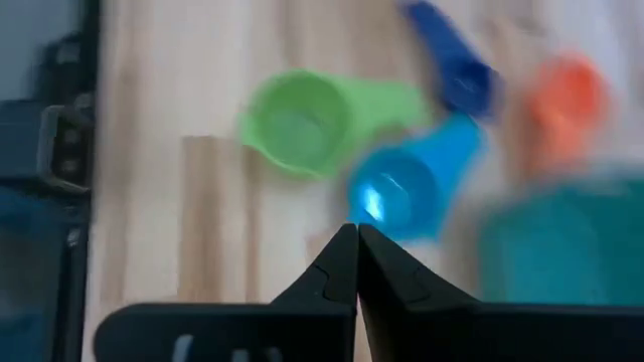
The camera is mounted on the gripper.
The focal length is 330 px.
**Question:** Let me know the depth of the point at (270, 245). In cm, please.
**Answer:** 23.4

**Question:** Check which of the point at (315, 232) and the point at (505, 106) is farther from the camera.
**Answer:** point at (505, 106)

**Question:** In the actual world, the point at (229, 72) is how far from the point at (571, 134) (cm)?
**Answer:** 29.8

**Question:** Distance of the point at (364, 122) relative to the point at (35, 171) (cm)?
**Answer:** 19.2

